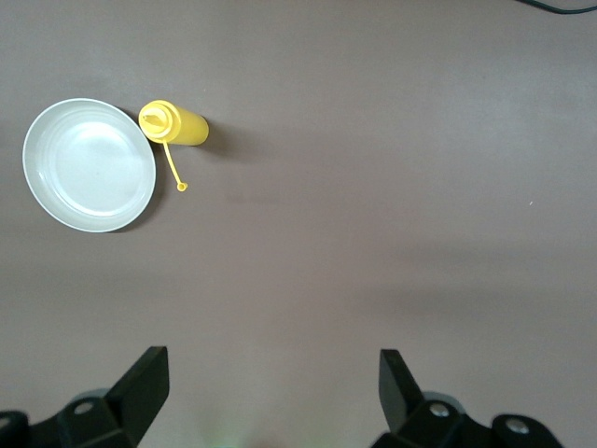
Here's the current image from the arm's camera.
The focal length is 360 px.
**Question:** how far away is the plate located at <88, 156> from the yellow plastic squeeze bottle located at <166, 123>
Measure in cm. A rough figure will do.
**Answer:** about 23 centimetres

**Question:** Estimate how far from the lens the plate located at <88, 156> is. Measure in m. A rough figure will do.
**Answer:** about 0.55 metres

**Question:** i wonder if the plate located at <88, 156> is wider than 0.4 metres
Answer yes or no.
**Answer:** no

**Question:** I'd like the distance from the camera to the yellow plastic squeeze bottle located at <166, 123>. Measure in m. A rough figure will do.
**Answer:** about 0.40 metres

